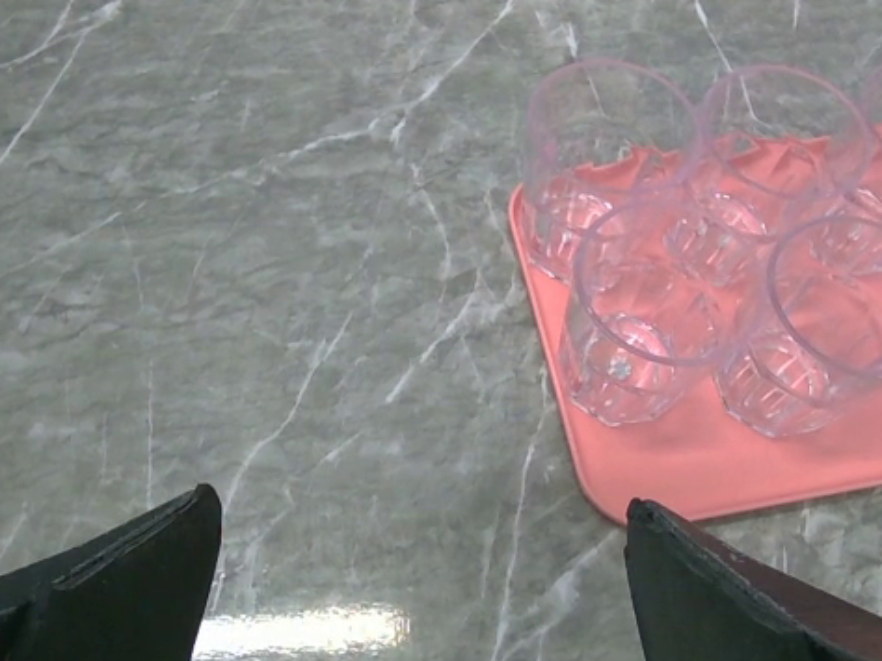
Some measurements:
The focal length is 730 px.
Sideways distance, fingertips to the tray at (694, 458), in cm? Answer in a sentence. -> The left/right gap between the gripper fingers and the tray at (694, 458) measures 13.1 cm right.
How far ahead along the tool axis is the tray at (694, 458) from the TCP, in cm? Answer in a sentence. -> In the gripper's forward direction, the gap from the tips to the tray at (694, 458) measures 14.7 cm.
